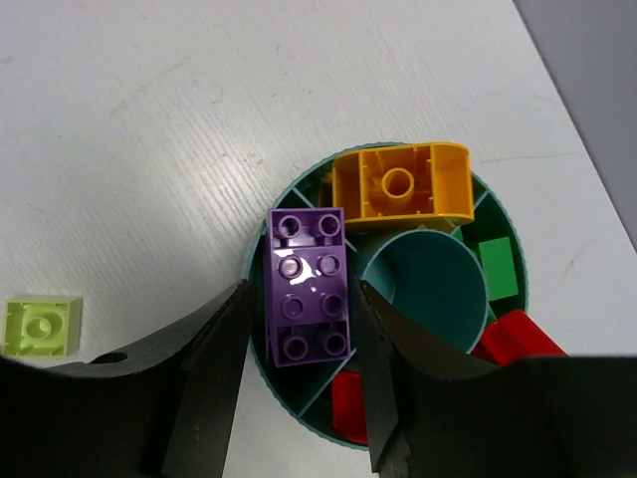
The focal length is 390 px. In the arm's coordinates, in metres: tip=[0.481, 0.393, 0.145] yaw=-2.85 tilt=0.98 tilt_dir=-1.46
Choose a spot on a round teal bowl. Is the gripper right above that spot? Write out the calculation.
Round teal bowl: pixel (302, 385)
Where the gripper would land: (297, 287)
Offset right in the picture ~ 0.009 m
Offset up in the picture ~ -0.047 m
Picture right, in the arm's axes = (cos(yaw), sin(yaw)) = (cos(-2.85), sin(-2.85)) = (-0.958, -0.287)
Picture up, in the arm's axes = (-sin(yaw), cos(yaw)) = (0.287, -0.958)
Move = offset right * picture right + offset up * picture up = 0.009 * (-0.958, -0.287) + (-0.047) * (0.287, -0.958) = (-0.022, 0.042) m
Goal = tip + move = (0.481, 0.393) + (-0.022, 0.042) = (0.459, 0.435) m
Length of the move = sqrt((-0.022)**2 + 0.042**2) = 0.047 m
Lined up (within 0.02 m)? 0.047 >= 0.02, so no
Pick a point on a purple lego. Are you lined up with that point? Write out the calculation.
Purple lego: pixel (306, 268)
Where the gripper would land: (297, 287)
Offset right in the picture ~ 0.004 m
Offset up in the picture ~ 0.008 m
Picture right, in the arm's axes = (cos(yaw), sin(yaw)) = (cos(-2.85), sin(-2.85)) = (-0.958, -0.287)
Picture up, in the arm's axes = (-sin(yaw), cos(yaw)) = (0.287, -0.958)
Move = offset right * picture right + offset up * picture up = 0.004 * (-0.958, -0.287) + 0.008 * (0.287, -0.958) = (-0.002, -0.009) m
Goal = tip + move = (0.481, 0.393) + (-0.002, -0.009) = (0.479, 0.384) m
Length of the move = sqrt((-0.002)**2 + (-0.009)**2) = 0.009 m
Lined up (within 0.02 m)? 0.009 < 0.02, so yes
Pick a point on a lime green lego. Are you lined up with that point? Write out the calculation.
Lime green lego: pixel (43, 324)
Where the gripper would land: (297, 287)
Offset right in the picture ~ -0.125 m
Offset up in the picture ~ -0.024 m
Picture right, in the arm's axes = (cos(yaw), sin(yaw)) = (cos(-2.85), sin(-2.85)) = (-0.958, -0.287)
Picture up, in the arm's axes = (-sin(yaw), cos(yaw)) = (0.287, -0.958)
Move = offset right * picture right + offset up * picture up = -0.125 * (-0.958, -0.287) + (-0.024) * (0.287, -0.958) = (0.113, 0.059) m
Goal = tip + move = (0.481, 0.393) + (0.113, 0.059) = (0.594, 0.452) m
Length of the move = sqrt(0.113**2 + 0.059**2) = 0.127 m
Lined up (within 0.02 m)? 0.127 >= 0.02, so no
